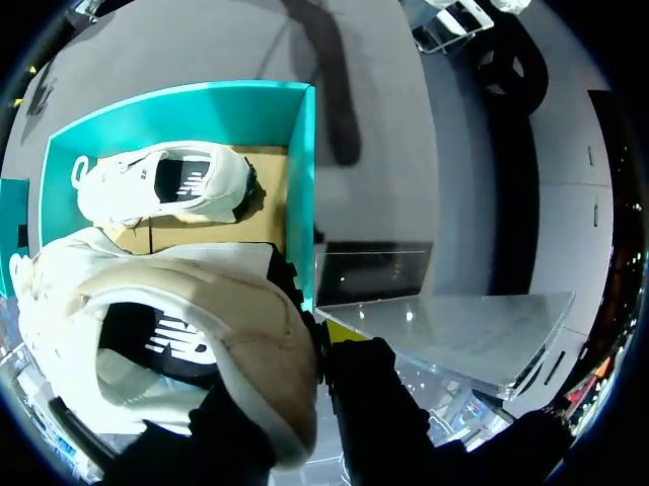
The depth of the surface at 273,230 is 294 mm.
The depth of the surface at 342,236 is 327 mm.
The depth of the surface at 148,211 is 169 mm.
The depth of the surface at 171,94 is 128 mm.
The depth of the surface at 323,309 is 314 mm.
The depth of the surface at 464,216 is 387 mm.
